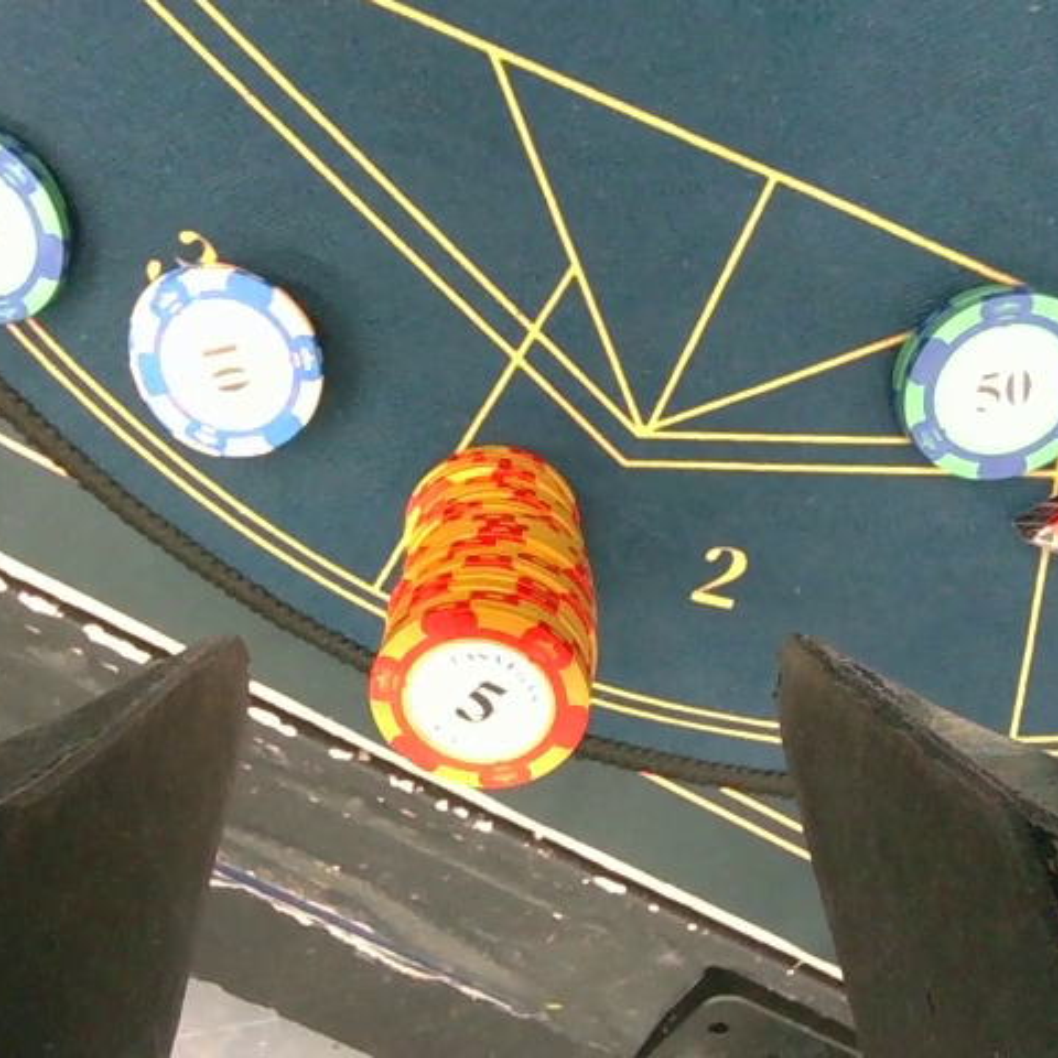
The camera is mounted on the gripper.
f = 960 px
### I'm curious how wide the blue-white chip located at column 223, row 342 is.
Roughly 4.1 cm.

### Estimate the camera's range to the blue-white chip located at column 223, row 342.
Close to 19.8 cm.

